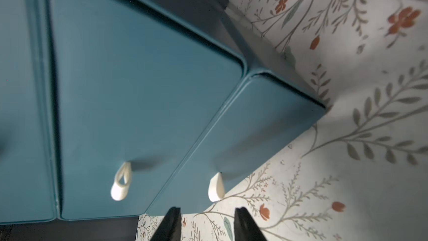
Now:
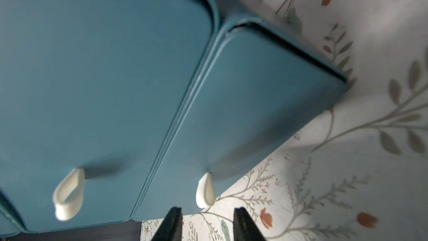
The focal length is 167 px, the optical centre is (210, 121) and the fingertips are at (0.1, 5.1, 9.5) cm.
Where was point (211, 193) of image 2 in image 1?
[222, 188]
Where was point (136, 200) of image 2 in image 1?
[156, 194]
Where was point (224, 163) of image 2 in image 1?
[233, 165]
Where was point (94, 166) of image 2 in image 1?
[140, 161]
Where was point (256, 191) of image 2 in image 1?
[256, 190]
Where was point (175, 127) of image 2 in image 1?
[202, 137]
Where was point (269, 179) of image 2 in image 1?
[267, 180]
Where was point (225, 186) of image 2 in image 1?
[230, 187]
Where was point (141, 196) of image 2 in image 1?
[162, 191]
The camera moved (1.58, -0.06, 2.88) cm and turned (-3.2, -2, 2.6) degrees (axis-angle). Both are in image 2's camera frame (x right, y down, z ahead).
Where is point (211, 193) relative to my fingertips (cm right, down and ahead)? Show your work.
In image 1: (222, 188)
Lens distortion: small
With the camera's turn undone = (222, 188) rotated by (3.2, 2, -2.6) degrees = (230, 177)
Shift in x = 230 - 211 = 19 px
Pixels from centre = 230 - 210 = 20 px
Depth = (focal length * move right - pixels from centre * move ahead) / shift = (167 * 1.58 - 20 * 2.88) / 19 = (263.86 - 57.6) / 19 = 206.26 / 19 = 10.9 cm
Right of the camera: about 0.1 cm
Down from the camera: about 4.4 cm
From the fingertips = (right, down, depth) - fingertips = (0.1, 4.4, 10.9) - (0.1, 5.1, 9.5) = (0.0, -0.7, 1.4) cm
Between the fingers? maybe
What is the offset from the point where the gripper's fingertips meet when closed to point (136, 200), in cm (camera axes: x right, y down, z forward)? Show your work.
In image 1: (156, 194)
Lens distortion: small
With the camera's turn undone = (156, 194) rotated by (3.2, 2, -2.6) degrees = (167, 185)
Shift in x = 167 - 136 = 31 px
Pixels from centre = 167 - 210 = -43 px
Depth = (focal length * move right - pixels from centre * move ahead) / shift = (167 * 1.58 - (-43) * 2.88) / 31 = (263.86 - (-123.84)) / 31 = 387.7 / 31 = 12.5 cm
Right of the camera: about -5.5 cm
Down from the camera: about 5.6 cm
From the fingertips = (right, down, depth) - fingertips = (-5.5, 5.6, 12.5) - (0.1, 5.1, 9.5) = (-5.6, 0.5, 3.0) cm
Between the fingers? no
